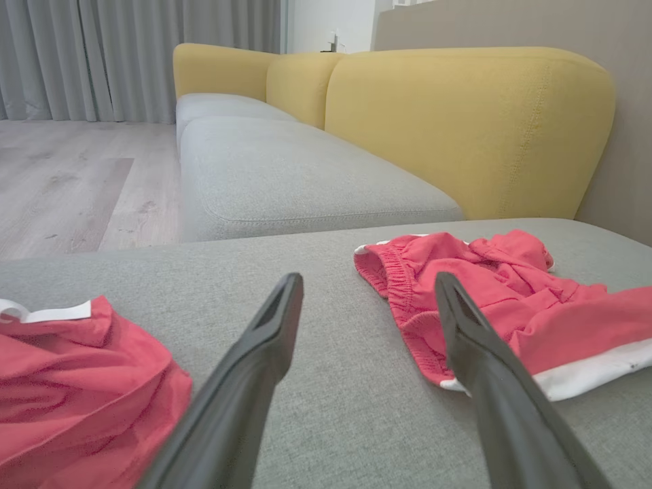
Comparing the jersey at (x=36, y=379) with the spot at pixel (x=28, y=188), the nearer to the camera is the jersey at (x=36, y=379).
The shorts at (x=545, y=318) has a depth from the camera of 0.20 m.
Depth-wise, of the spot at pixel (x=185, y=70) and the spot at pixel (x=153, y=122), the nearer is the spot at pixel (x=185, y=70).
